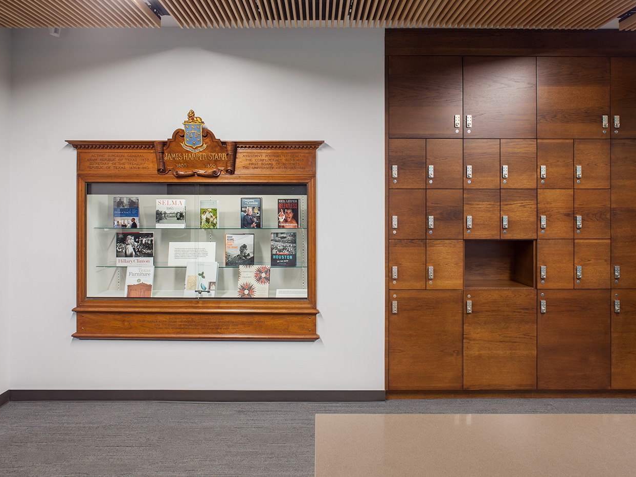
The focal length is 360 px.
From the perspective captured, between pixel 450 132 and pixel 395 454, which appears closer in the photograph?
pixel 395 454

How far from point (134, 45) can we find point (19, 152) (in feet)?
4.93

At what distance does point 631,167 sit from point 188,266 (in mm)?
4466

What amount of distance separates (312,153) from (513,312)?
2.50 metres

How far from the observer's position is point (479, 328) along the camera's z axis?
3.45m

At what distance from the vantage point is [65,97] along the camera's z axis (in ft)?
11.7

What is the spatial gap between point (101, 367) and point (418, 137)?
3790mm

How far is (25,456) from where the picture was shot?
275 centimetres

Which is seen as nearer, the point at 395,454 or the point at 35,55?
the point at 395,454

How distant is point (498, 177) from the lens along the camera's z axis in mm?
3414

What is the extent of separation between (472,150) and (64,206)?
398 centimetres

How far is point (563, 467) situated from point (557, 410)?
119 inches

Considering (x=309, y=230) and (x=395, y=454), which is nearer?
(x=395, y=454)

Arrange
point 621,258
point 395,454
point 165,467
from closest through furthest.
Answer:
point 395,454, point 165,467, point 621,258

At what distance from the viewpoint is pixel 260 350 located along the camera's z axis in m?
3.52

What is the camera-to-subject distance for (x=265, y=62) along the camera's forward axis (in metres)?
3.48

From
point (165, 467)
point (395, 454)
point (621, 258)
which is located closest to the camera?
point (395, 454)

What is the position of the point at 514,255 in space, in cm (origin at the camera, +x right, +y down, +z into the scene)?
(214, 19, 382)

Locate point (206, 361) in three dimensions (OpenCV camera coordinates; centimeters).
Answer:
(-108, 119, 354)

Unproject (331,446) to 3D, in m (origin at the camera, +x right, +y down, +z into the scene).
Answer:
(0.04, 0.57, 0.99)

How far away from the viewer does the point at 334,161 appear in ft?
11.4

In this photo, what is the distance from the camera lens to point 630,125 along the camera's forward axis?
3.38 meters

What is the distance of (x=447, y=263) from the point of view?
3452 millimetres
